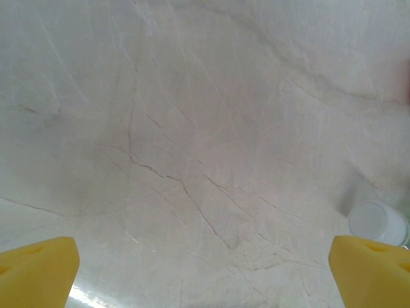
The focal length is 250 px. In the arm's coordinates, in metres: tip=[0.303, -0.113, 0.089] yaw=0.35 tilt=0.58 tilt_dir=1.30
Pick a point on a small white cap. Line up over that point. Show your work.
Small white cap: pixel (377, 221)
Going straight down, the gripper lands at: (162, 211)
Error right in the picture ≈ 0.140 m
Error up in the picture ≈ -0.011 m
Picture right, in the arm's axes = (cos(yaw), sin(yaw)) = (cos(0.35), sin(0.35)) = (0.939, 0.343)
Picture up, in the arm's axes = (-sin(yaw), cos(yaw)) = (-0.343, 0.939)
Move = error right × picture right + error up × picture up = 0.140 × (0.939, 0.343) + (-0.011) × (-0.343, 0.939) = (0.135, 0.038) m
New position = tip + move = (0.303, -0.113) + (0.135, 0.038) = (0.438, -0.075) m
Length of the move = √(0.135² + 0.038²) = 0.140 m
Lined up before the move (within 0.02 m)? 0.140 ≥ 0.02, so no
